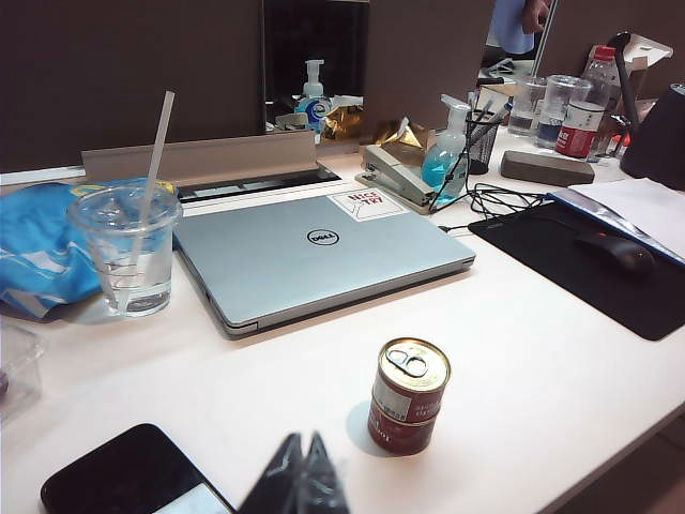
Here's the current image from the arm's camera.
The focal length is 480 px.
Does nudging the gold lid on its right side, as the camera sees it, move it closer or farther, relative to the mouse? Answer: Farther.
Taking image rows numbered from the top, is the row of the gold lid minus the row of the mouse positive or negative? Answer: Positive.
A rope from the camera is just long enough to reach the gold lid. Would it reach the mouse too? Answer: No.
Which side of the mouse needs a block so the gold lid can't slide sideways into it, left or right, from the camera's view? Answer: Left.
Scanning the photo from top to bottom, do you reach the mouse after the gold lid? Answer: No.
